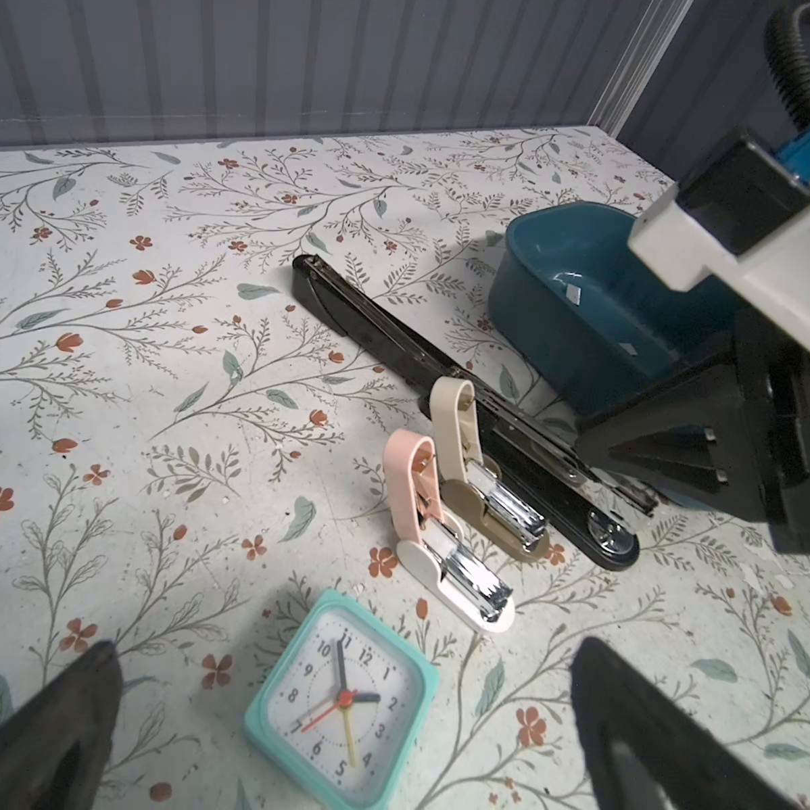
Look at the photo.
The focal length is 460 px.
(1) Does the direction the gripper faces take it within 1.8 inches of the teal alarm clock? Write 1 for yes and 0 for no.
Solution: 0
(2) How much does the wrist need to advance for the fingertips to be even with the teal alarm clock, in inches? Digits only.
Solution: 2.0
